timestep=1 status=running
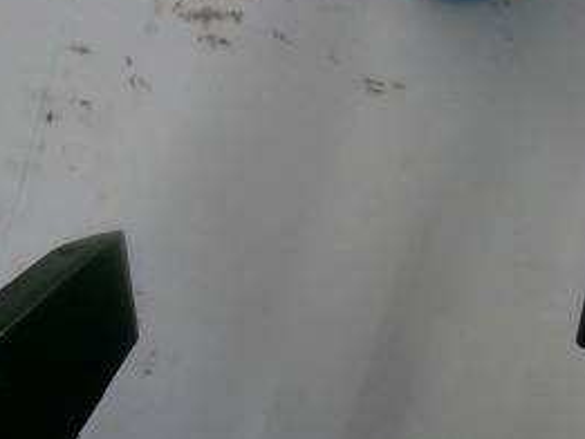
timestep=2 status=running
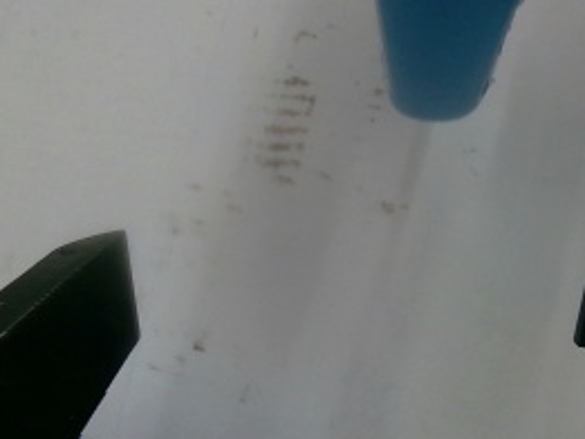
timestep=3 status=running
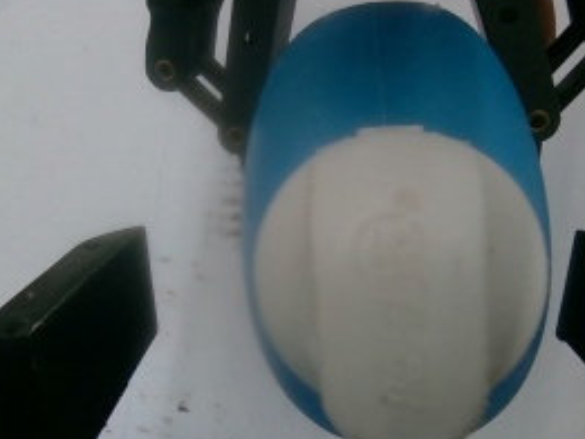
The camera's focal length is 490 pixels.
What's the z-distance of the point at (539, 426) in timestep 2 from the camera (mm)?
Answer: It's roughly 254 mm from the lens.
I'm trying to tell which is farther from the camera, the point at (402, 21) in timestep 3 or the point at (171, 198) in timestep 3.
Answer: The point at (171, 198) in timestep 3 lies farther out.
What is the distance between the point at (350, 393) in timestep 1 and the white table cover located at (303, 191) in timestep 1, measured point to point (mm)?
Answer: My estimate is 80 mm.
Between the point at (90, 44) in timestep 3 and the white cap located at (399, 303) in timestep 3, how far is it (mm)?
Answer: Straight line: 406 mm.
